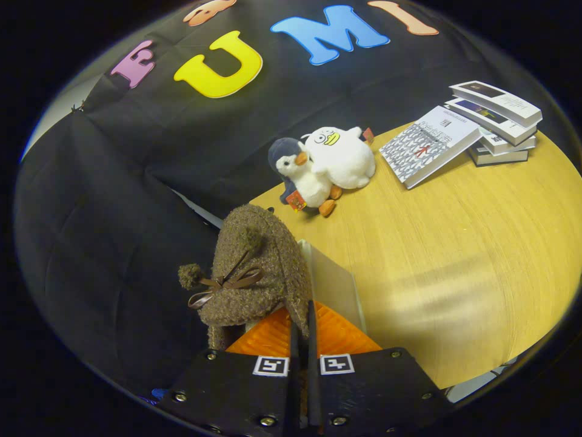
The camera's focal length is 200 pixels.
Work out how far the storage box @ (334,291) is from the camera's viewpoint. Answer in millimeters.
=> ~260 millimeters.
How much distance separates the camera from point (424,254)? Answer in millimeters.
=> ~297 millimeters.
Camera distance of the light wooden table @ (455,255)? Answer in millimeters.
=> ~254 millimeters.
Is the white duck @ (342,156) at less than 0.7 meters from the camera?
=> Yes.
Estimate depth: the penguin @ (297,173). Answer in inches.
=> ~18.1 inches.
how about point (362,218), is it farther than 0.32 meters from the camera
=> Yes.
